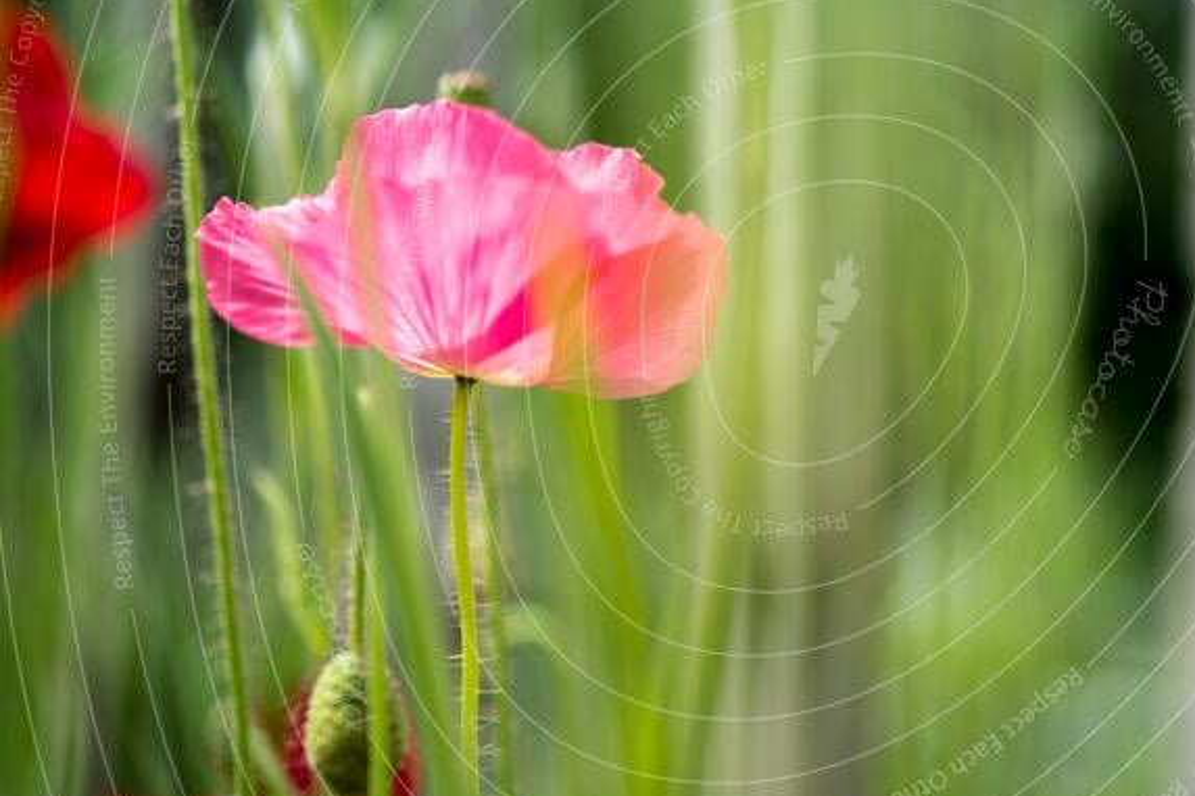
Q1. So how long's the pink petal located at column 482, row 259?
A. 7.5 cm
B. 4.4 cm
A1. A.

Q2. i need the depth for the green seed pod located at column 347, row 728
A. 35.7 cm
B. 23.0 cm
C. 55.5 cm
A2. A.

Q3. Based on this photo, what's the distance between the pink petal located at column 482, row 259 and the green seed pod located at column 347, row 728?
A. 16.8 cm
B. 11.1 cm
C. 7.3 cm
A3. C.

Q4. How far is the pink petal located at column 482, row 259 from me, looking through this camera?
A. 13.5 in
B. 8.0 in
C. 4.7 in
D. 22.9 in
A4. A.

